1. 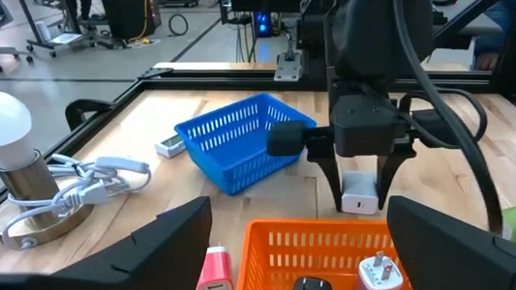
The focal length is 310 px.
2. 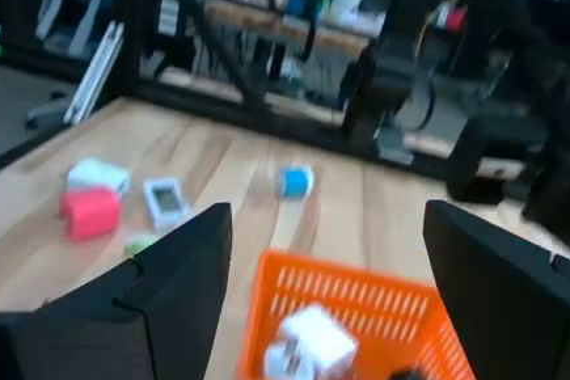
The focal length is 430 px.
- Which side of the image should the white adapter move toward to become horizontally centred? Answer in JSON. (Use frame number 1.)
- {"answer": "left"}
